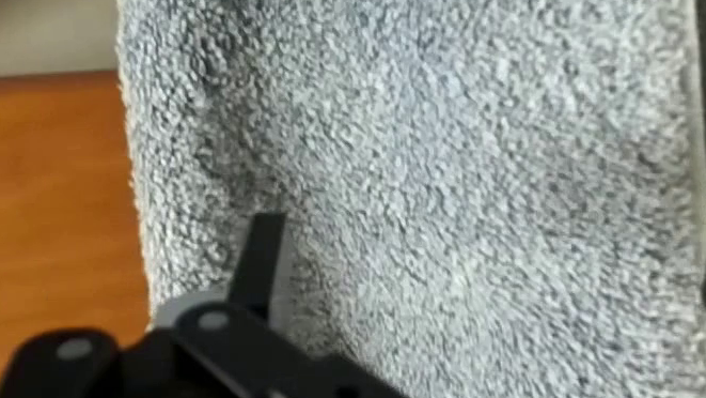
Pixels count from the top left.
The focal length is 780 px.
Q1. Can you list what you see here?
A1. I can see a fluffy grey cloth that looks like a towel, part of an orange-brown surface, a pale patch in the corner and a black gripper.

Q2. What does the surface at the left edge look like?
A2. Orange-brown, like wood

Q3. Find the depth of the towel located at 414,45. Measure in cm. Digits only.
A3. 20.5

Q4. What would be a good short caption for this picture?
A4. Gripper over a fluffy grey cloth

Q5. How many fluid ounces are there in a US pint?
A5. There are 16 US fluid ounces in a US pint.

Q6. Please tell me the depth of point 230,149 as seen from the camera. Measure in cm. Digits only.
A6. 22.2

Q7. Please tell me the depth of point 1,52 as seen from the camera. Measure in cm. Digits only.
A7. 140.4

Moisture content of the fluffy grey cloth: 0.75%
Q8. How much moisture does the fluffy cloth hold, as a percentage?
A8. The fluffy cloth's moisture content is 0.75%.

